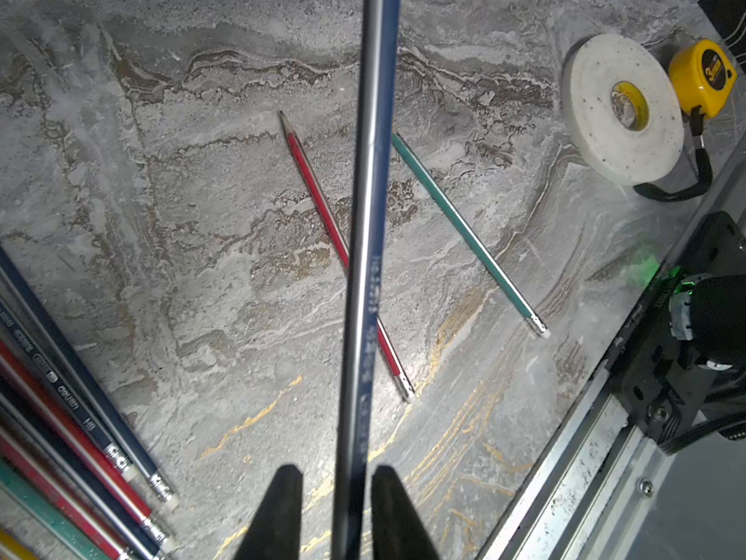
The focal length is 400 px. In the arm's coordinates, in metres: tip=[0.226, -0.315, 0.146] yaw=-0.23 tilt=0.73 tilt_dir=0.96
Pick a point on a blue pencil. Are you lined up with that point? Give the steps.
Blue pencil: pixel (366, 236)
Spot straight below the gripper: (341, 493)
Gap right in the picture ≈ -0.004 m
Gap up in the picture ≈ 0.051 m
Picture right, in the arm's axes = (cos(yaw), sin(yaw)) = (cos(-0.23), sin(-0.23)) = (0.974, -0.228)
Picture up, in the arm's axes = (-sin(yaw), cos(yaw)) = (0.228, 0.974)
Move = gap right × picture right + gap up × picture up = -0.004 × (0.974, -0.228) + 0.051 × (0.228, 0.974) = (0.008, 0.051) m
Target = tip + move = (0.226, -0.315) + (0.008, 0.051) = (0.234, -0.264) m
Length of the move = √(0.008² + 0.051²) = 0.052 m
Lined up (within 0.02 m)? 0.052 ≥ 0.02, so no
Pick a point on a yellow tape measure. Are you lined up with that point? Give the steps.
Yellow tape measure: pixel (702, 74)
Spot straight below the gripper: (341, 493)
Gap right in the picture ≈ 0.352 m
Gap up in the picture ≈ 0.245 m
Picture right, in the arm's axes = (cos(yaw), sin(yaw)) = (cos(-0.23), sin(-0.23)) = (0.974, -0.228)
Picture up, in the arm's axes = (-sin(yaw), cos(yaw)) = (0.228, 0.974)
Move = gap right × picture right + gap up × picture up = 0.352 × (0.974, -0.228) + 0.245 × (0.228, 0.974) = (0.399, 0.158) m
Target = tip + move = (0.226, -0.315) + (0.399, 0.158) = (0.625, -0.157) m
Length of the move = √(0.399² + 0.158²) = 0.429 m
Lined up (within 0.02 m)? 0.429 ≥ 0.02, so no
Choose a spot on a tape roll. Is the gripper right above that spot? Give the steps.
Tape roll: pixel (620, 108)
Spot straight below the gripper: (341, 493)
Gap right in the picture ≈ 0.291 m
Gap up in the picture ≈ 0.221 m
Picture right, in the arm's axes = (cos(yaw), sin(yaw)) = (cos(-0.23), sin(-0.23)) = (0.974, -0.228)
Picture up, in the arm's axes = (-sin(yaw), cos(yaw)) = (0.228, 0.974)
Move = gap right × picture right + gap up × picture up = 0.291 × (0.974, -0.228) + 0.221 × (0.228, 0.974) = (0.334, 0.149) m
Target = tip + move = (0.226, -0.315) + (0.334, 0.149) = (0.560, -0.166) m
Length of the move = √(0.334² + 0.149²) = 0.366 m
Lined up (within 0.02 m)? 0.366 ≥ 0.02, so no
